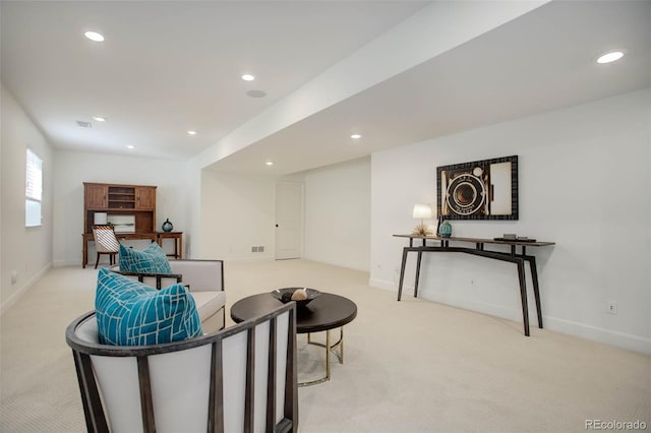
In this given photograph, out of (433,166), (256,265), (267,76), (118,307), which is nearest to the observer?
(118,307)

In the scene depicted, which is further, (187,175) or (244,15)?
(187,175)

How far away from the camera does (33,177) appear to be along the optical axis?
5.14 metres

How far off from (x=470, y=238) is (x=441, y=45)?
226cm

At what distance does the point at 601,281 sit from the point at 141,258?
154 inches

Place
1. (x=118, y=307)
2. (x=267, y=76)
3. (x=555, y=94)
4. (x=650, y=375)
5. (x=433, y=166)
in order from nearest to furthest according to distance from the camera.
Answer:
(x=118, y=307)
(x=650, y=375)
(x=555, y=94)
(x=267, y=76)
(x=433, y=166)

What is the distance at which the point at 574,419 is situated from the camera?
5.91ft

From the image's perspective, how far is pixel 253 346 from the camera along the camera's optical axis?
1.19 m

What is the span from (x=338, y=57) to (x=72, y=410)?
3.09m

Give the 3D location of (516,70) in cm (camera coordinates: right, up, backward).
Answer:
(135, 103, -235)

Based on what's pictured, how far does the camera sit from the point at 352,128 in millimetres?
3869

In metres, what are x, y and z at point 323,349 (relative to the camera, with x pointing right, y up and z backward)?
(-0.01, -1.09, -2.72)

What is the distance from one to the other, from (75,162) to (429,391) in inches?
327

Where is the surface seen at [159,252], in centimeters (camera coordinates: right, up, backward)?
(-142, -31, -284)

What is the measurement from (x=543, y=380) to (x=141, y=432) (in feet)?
7.86

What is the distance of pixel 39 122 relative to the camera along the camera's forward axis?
16.4 ft

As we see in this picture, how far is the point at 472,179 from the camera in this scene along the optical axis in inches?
154

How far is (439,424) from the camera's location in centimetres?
175

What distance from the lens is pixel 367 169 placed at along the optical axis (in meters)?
6.77

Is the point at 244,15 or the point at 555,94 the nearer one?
the point at 244,15

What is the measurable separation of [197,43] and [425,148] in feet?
10.00

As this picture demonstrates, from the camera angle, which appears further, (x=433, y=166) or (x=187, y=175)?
(x=187, y=175)

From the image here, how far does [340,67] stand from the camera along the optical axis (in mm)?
2988
